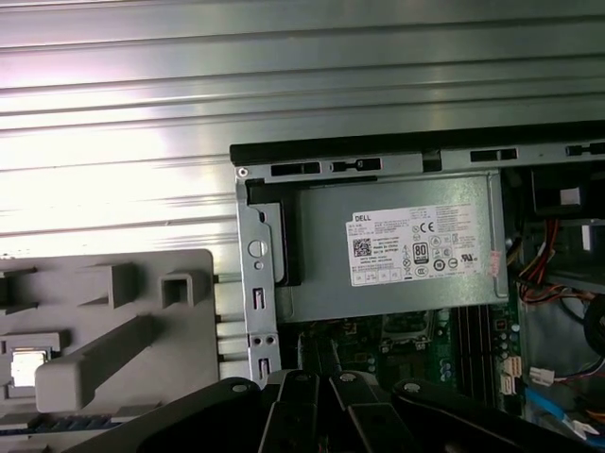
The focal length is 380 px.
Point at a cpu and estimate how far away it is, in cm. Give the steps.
Location: (25, 367)
Edges: (29, 349), (29, 387)
Span in the image = 387 - 349 = 38 px
Real span ~ 3.5 cm
Depth = focal length * real span / span in the image = 380 * 3.5 / 38 = 35.0 cm
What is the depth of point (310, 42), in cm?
37.1
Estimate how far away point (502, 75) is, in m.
0.38
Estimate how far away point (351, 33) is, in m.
0.37
